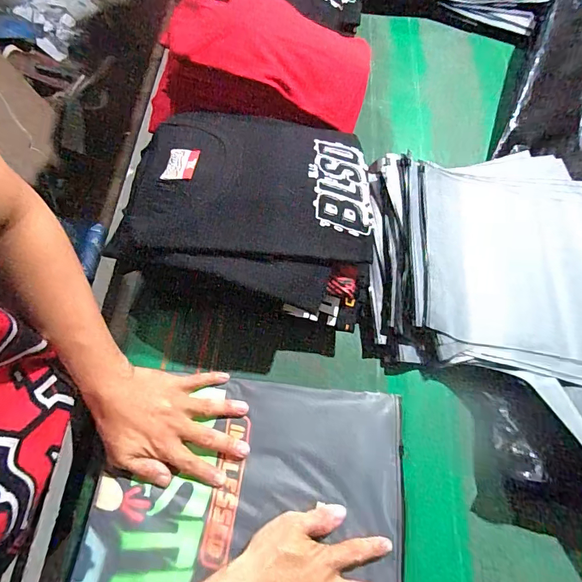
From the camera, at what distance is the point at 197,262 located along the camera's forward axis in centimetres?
45.4

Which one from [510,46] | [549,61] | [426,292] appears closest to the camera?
[426,292]

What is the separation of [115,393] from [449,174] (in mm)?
570

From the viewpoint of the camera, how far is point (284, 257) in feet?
1.549

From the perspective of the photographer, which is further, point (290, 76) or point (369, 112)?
point (369, 112)

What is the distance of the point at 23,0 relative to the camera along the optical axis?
1.570 meters

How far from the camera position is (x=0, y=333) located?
297 mm

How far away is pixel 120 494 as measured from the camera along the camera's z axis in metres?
0.470

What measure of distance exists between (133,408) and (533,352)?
0.514 m

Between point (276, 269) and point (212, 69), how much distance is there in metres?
0.287

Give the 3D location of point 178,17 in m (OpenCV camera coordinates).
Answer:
(-0.148, -0.359, 0.479)

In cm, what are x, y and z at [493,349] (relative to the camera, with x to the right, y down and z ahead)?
(26.5, 7.0, 58.4)

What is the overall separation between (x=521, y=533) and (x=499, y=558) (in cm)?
3.8

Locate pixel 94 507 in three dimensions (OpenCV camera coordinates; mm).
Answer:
(-214, 225, 465)

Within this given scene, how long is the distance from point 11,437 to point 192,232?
0.846ft

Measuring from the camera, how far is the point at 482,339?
1.923 feet

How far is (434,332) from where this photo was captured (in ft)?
1.808

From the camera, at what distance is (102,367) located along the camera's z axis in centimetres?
45.1

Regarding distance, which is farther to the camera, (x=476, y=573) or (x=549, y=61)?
(x=549, y=61)

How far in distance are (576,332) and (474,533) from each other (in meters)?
0.300

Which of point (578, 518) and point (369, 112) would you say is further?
point (369, 112)

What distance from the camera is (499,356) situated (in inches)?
22.94

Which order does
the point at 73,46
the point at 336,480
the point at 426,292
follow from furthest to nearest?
the point at 73,46 > the point at 426,292 > the point at 336,480
